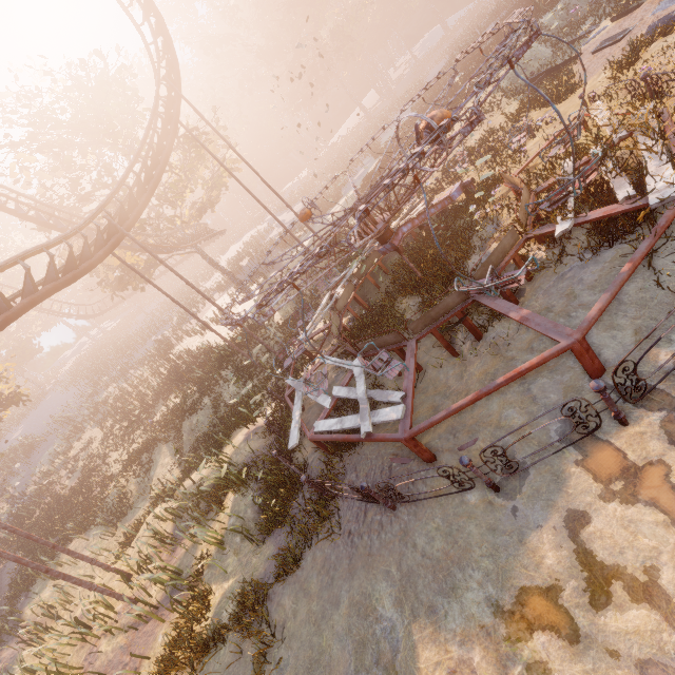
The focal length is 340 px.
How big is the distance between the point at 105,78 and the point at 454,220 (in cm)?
2773

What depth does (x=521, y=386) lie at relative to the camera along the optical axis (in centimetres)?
619

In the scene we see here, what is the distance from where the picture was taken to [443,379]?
833 cm

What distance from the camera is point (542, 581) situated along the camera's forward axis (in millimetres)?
4176

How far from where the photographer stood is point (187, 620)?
29.4ft

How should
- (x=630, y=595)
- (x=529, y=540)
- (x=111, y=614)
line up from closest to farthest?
(x=630, y=595) < (x=529, y=540) < (x=111, y=614)

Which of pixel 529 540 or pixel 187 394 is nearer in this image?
pixel 529 540

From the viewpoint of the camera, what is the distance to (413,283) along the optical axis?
10914 millimetres

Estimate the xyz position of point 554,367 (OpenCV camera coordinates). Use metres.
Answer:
(3.82, 0.53, 5.95)

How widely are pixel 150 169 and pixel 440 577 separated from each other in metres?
18.6

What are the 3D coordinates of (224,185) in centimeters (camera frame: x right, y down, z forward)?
(-1017, -1367, 3027)

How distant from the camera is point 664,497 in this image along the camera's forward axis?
3.90m

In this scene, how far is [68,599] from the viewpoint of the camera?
14.6 meters

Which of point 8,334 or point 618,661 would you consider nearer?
point 618,661

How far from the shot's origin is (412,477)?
659 cm

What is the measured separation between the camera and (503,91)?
17.0m

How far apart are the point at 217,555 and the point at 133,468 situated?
11.9 m

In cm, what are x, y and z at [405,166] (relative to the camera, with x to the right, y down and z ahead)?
(96, -243, 479)

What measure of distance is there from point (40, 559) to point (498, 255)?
85.8 ft

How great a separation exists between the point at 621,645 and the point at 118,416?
1217 inches

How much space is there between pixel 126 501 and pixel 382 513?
58.1 feet

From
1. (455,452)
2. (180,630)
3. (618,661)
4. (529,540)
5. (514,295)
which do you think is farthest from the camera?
(180,630)

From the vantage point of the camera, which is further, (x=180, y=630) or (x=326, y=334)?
(x=326, y=334)
